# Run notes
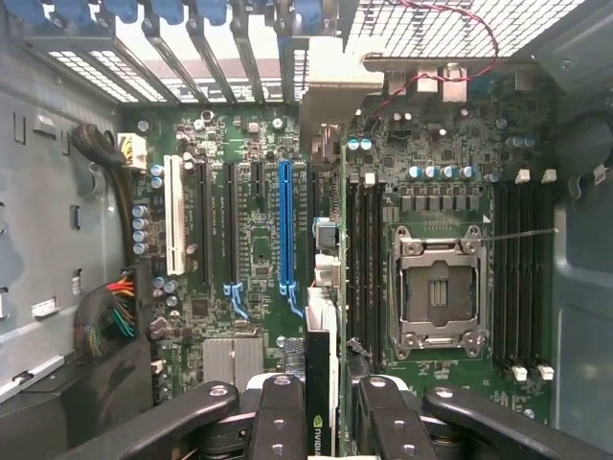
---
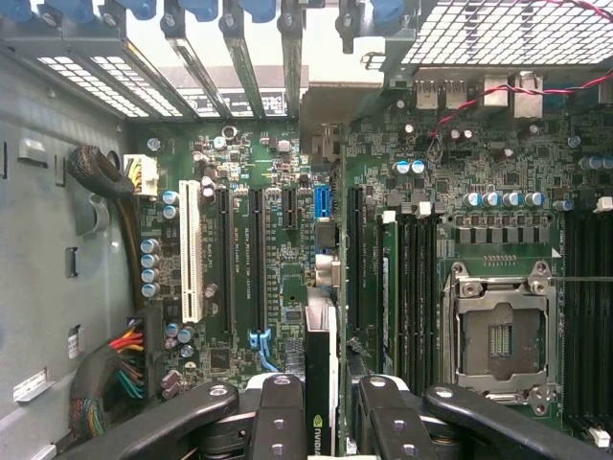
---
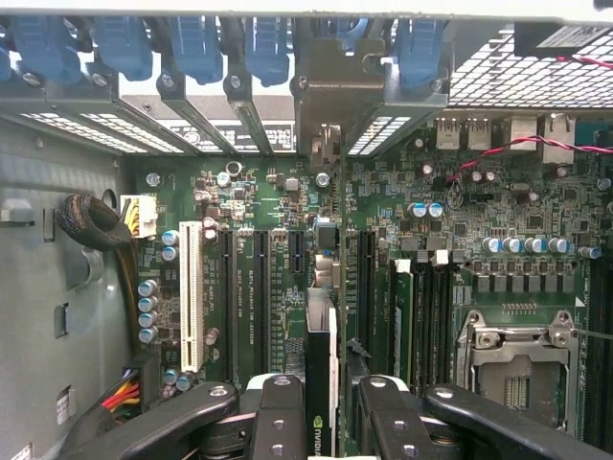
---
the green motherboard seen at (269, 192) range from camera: 22.4cm
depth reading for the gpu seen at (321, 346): 12.1cm
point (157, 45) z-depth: 10.8cm
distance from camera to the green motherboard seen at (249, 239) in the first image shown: 28.5cm
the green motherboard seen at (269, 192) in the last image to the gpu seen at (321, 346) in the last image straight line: 12.2cm
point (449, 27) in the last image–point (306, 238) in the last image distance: 14.0cm
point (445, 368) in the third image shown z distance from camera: 22.7cm
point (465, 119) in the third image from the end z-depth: 28.5cm
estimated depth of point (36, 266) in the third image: 15.0cm
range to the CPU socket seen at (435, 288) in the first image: 28.8cm
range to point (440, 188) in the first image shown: 28.6cm
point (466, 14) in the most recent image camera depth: 7.4cm
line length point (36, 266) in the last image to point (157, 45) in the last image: 10.3cm
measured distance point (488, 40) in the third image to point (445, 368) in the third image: 18.2cm
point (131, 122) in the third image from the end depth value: 27.9cm
